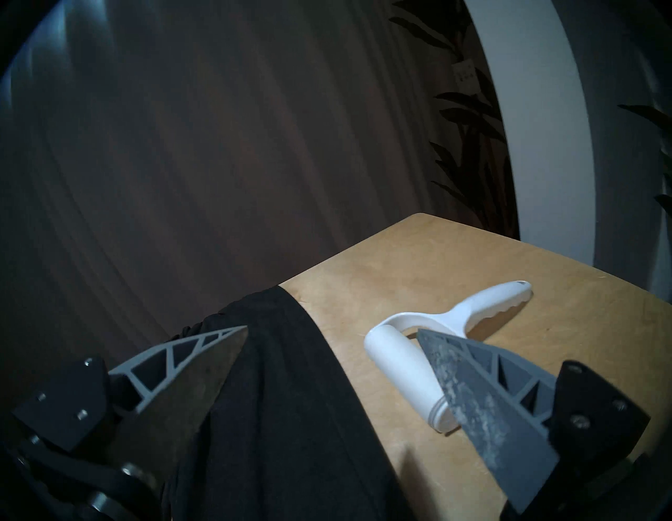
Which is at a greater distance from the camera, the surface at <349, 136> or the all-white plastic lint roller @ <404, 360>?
the surface at <349, 136>
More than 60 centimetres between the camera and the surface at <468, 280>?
no
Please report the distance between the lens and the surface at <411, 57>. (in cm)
roughly 100.0 centimetres
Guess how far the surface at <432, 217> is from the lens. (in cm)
roughly 54.0 centimetres
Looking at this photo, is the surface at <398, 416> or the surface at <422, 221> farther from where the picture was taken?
the surface at <422, 221>
